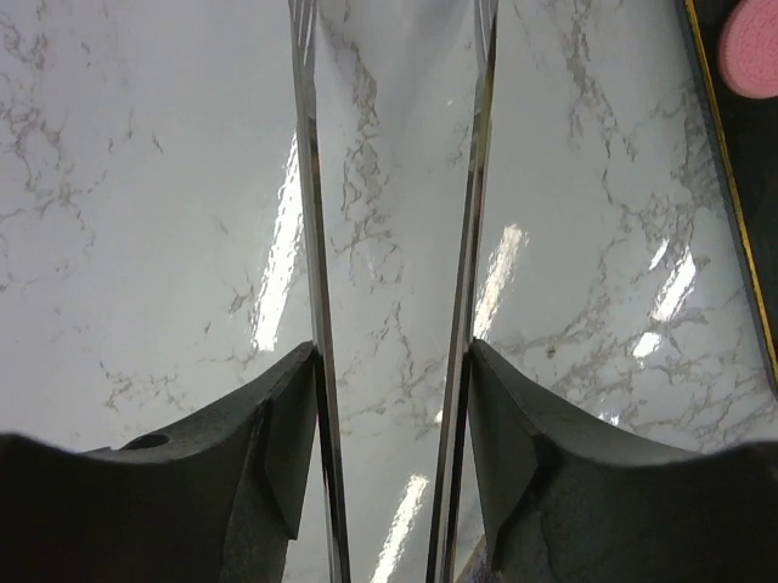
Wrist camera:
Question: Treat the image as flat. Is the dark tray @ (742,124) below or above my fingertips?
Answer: above

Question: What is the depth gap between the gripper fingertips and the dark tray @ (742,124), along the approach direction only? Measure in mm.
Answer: 114 mm

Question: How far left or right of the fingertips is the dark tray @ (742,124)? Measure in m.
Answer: 0.159 m to the right

